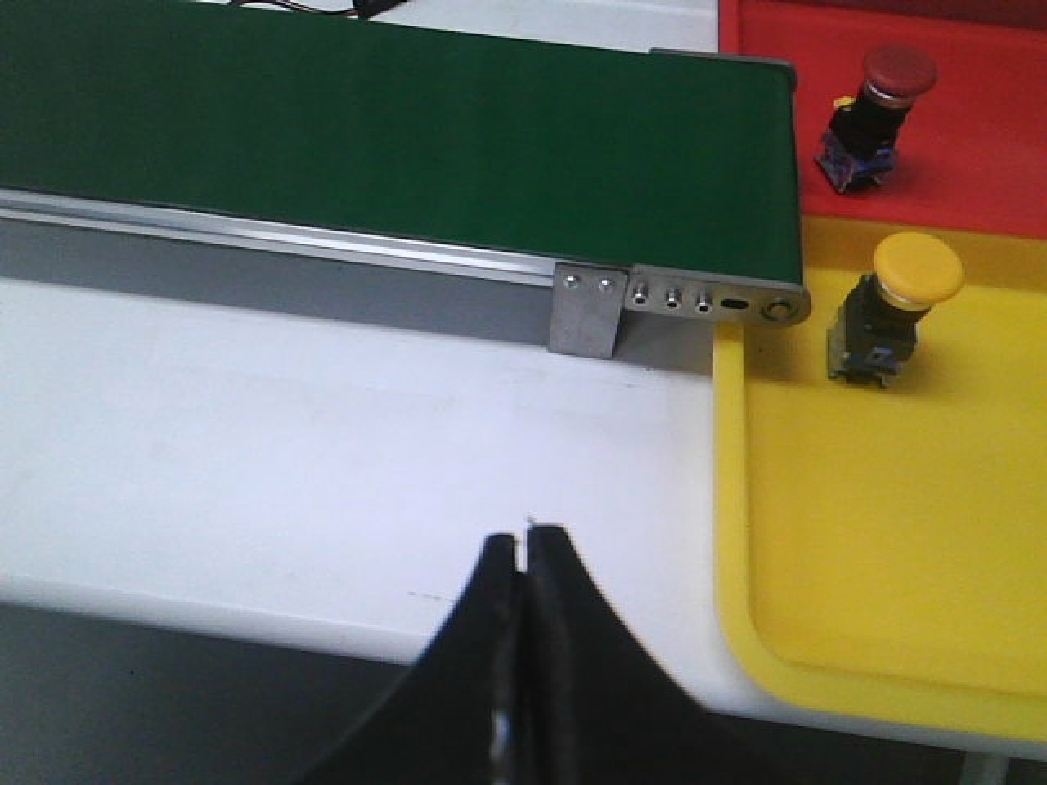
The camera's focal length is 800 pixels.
**Question:** Someone sees this photo directly on a screen. Which half, right or left, should they look at to find the yellow cap at (918, 269)?
**Answer:** right

**Question:** Someone sees this photo directly on a screen. Which half, right or left, should they look at to find the yellow cap at (918, 269)?
**Answer:** right

**Question:** Where would the yellow tray at (880, 514) land, bottom or top, once the image is given a quarter-turn clockwise?
**Answer:** bottom

